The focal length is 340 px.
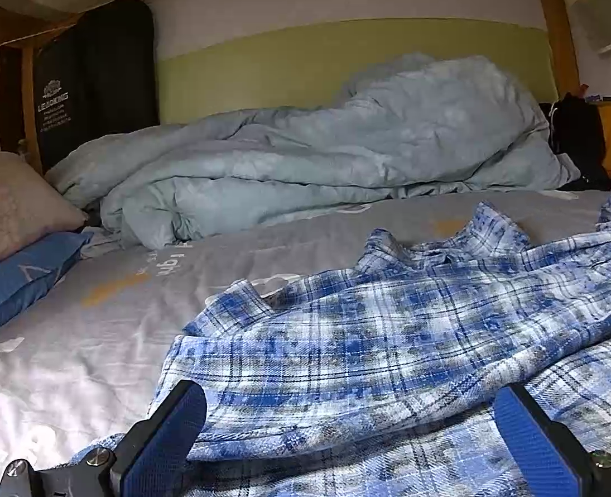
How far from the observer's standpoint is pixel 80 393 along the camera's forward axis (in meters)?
0.245

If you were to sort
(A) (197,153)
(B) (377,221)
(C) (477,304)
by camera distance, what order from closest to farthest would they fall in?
(C) (477,304), (B) (377,221), (A) (197,153)

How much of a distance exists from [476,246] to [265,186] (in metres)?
0.432

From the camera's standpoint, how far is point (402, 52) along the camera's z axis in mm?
985

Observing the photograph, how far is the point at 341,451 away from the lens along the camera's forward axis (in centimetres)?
15.6

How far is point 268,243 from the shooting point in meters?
0.597

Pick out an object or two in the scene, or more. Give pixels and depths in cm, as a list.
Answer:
- light blue duvet [321,162]: 68.9 cm
- grey bedsheet [70,347]: 33.9 cm

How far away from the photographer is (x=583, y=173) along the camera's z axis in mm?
653

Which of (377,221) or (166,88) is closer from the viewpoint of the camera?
(377,221)

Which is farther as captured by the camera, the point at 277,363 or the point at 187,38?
the point at 187,38

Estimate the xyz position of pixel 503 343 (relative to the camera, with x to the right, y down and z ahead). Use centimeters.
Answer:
(13.7, 6.4, 20.7)

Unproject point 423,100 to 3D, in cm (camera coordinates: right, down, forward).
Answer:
(25.9, -34.7, 71.6)

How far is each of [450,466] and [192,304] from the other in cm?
34.7

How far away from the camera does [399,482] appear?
128 mm

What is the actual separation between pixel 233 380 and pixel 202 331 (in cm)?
9.0

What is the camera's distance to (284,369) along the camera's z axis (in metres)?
0.225

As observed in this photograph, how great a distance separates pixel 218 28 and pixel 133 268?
0.834 metres

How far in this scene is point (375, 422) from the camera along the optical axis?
0.517ft
